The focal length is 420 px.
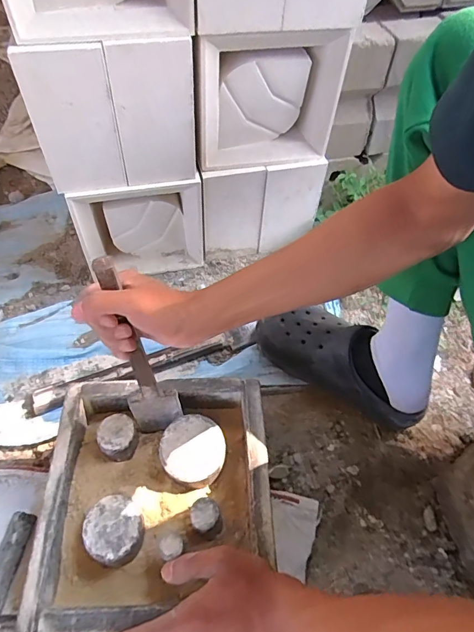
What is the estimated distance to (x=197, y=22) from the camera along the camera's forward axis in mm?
440

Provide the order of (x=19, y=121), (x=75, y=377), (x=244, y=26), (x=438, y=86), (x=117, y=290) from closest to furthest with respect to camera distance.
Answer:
(x=117, y=290) < (x=438, y=86) < (x=244, y=26) < (x=75, y=377) < (x=19, y=121)

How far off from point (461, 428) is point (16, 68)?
75.3 centimetres

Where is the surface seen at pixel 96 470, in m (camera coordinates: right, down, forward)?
(-0.162, 0.172, 0.497)

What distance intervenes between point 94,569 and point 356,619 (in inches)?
11.45

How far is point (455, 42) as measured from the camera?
0.389m

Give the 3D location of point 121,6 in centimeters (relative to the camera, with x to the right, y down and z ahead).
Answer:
(-12.9, -34.7, 42.2)

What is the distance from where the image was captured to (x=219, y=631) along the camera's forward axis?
378 mm

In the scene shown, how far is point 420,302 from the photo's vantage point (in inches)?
20.74

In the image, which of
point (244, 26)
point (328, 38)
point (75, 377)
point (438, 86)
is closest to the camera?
point (438, 86)

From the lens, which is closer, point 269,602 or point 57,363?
point 269,602

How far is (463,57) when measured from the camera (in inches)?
15.34

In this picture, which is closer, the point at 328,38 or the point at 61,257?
the point at 328,38

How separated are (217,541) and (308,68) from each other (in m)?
0.593

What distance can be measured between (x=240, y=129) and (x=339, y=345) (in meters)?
0.364

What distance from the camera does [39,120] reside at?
0.469 m

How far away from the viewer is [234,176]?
0.627 metres

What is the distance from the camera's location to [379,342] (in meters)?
0.591

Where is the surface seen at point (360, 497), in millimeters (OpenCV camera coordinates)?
(162, 234, 589)

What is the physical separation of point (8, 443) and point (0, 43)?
126.9cm

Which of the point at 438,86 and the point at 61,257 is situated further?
the point at 61,257

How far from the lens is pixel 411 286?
52.2 cm

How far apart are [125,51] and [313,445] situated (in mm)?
563
